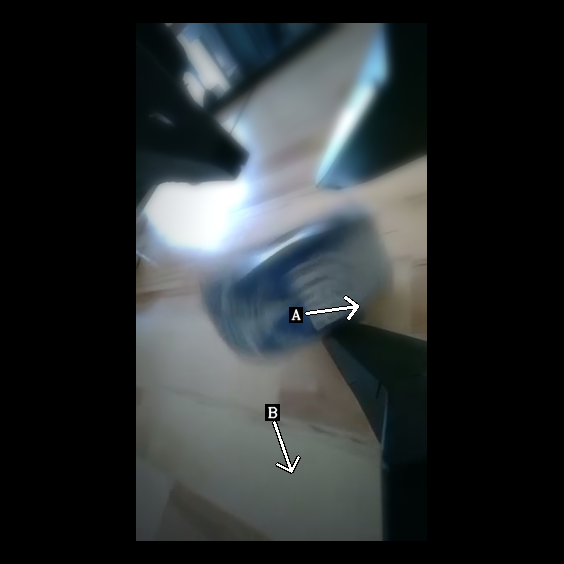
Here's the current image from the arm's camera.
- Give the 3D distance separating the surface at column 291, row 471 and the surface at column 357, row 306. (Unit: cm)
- It comes to 7.9 cm.
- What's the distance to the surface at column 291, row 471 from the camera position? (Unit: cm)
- The surface at column 291, row 471 sits about 11.2 cm away.
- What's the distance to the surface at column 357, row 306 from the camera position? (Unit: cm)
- I'd estimate 9.2 cm.
